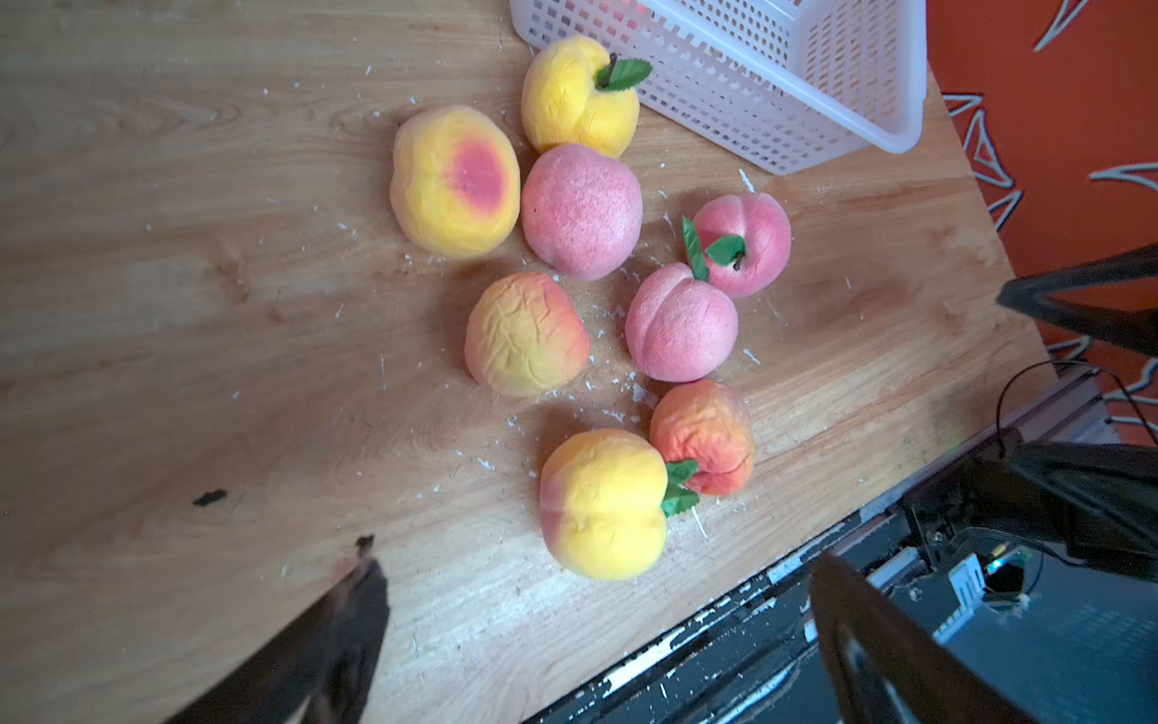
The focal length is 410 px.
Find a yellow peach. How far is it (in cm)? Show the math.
Location: (456, 167)
Edge pixels: (391, 182), (519, 182)
Size in pixels = 519 - 391 = 128 px
True size ≈ 6.9 cm
Depth = focal length × true size / size in pixels = 410 × 6.9 / 128 = 22.1 cm
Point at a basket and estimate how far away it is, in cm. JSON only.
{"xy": [794, 81], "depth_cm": 26.6}
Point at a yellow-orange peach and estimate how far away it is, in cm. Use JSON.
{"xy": [701, 423], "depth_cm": 24.5}
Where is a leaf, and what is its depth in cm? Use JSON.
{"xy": [693, 247], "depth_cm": 26.4}
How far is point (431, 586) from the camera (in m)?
0.236
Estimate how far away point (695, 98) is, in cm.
32.0
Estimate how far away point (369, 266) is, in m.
0.257
